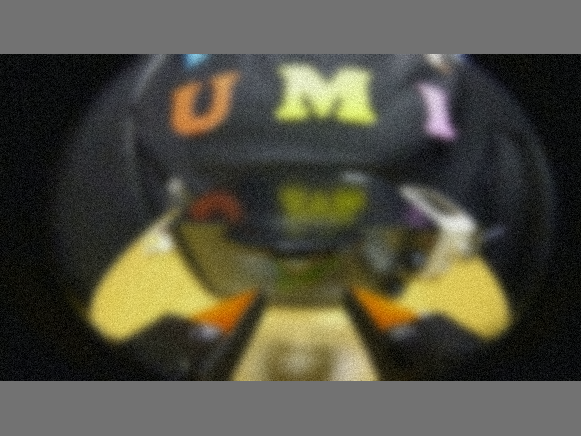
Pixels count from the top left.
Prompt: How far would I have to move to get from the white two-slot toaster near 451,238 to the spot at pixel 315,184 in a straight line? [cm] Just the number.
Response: 26.7

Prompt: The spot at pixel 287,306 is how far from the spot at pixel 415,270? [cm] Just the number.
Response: 21.6

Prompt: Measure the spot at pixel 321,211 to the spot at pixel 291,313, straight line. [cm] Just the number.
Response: 21.0

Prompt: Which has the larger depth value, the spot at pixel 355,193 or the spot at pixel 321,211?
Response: spot at pixel 355,193

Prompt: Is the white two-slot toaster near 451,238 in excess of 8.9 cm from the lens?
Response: Yep

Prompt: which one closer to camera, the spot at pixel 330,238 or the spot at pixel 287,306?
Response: spot at pixel 330,238

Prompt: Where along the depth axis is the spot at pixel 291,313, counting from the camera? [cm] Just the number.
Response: 25.0

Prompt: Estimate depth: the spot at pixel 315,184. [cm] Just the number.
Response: 25.6

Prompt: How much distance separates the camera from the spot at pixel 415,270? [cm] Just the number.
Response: 15.9

